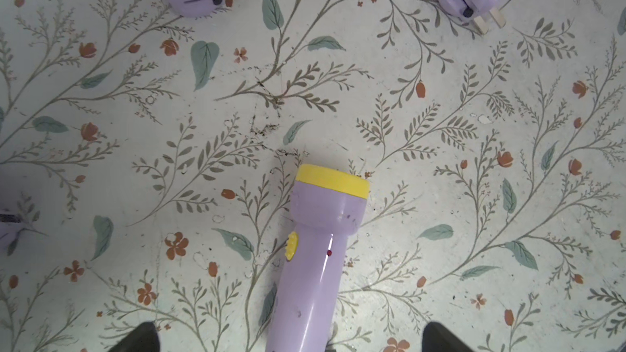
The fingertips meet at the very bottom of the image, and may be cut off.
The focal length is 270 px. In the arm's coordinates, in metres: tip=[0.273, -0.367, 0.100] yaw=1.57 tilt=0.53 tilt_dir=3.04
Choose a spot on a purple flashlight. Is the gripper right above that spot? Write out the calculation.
Purple flashlight: pixel (313, 274)
Spot straight below the gripper: (289, 281)
Error right in the image ~ 0.014 m
Error up in the image ~ 0.005 m
Image right, in the arm's axes = (cos(yaw), sin(yaw)) = (cos(1.57), sin(1.57)) = (0.001, 1.000)
Image up, in the arm's axes = (-sin(yaw), cos(yaw)) = (-1.000, 0.001)
Move = error right * image right + error up * image up = 0.014 * (0.001, 1.000) + 0.005 * (-1.000, 0.001) = (-0.005, 0.014) m
Target = tip + move = (0.273, -0.367) + (-0.005, 0.014) = (0.268, -0.353) m
Distance to move = sqrt((-0.005)**2 + 0.014**2) = 0.015 m
Lined up (within 0.02 m)? 0.015 < 0.02, so yes
